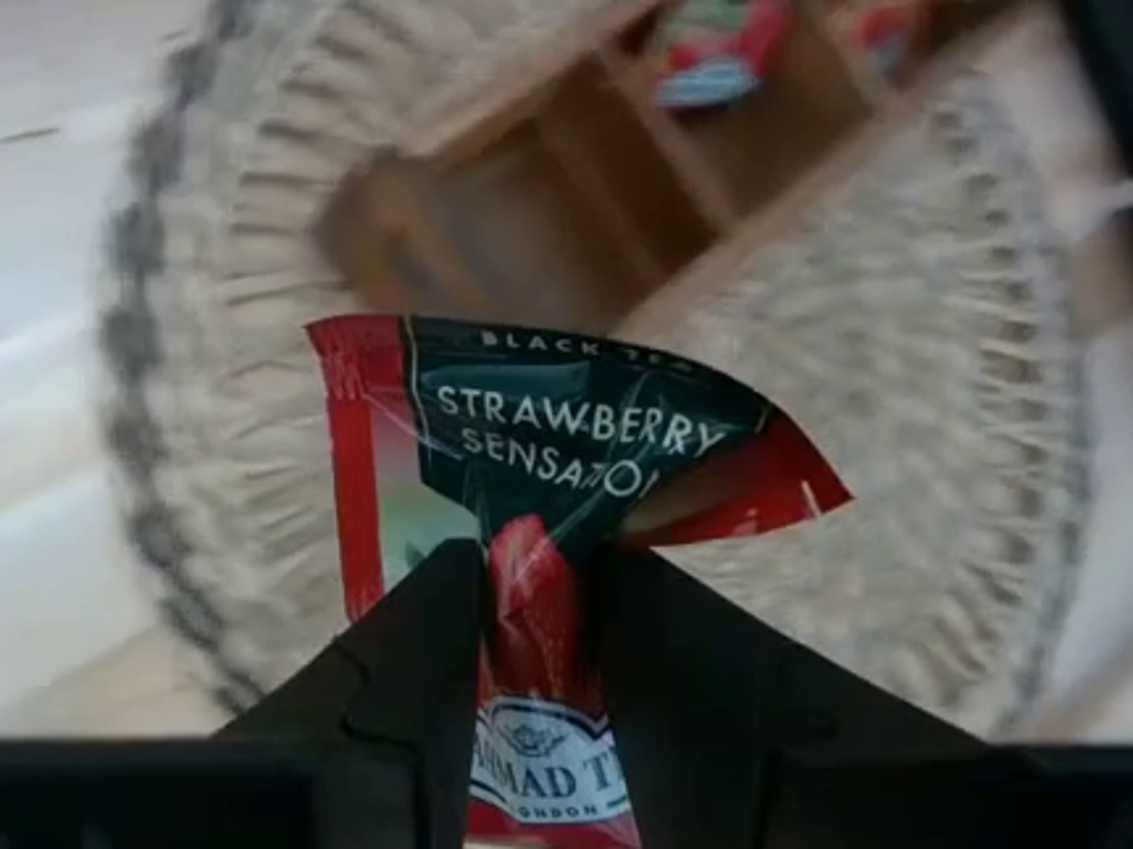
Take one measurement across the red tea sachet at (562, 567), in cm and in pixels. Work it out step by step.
True size ≈ 6.2 cm
Edge pixels: (532, 845), (587, 338)
Size in pixels = √((587 - 532)² + (845 - 338)²) = 510 px
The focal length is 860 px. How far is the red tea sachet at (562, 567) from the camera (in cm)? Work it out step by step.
Depth = focal length · true size / size in pixels = 860 · 6.2 / 510 = 10.5 cm
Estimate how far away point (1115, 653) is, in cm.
35.0
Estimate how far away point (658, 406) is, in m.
0.099
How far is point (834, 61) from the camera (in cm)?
26.2
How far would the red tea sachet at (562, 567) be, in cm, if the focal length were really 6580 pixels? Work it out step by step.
Depth = focal length · true size / size in pixels = 6580 · 6.2 / 510 = 80.0 cm
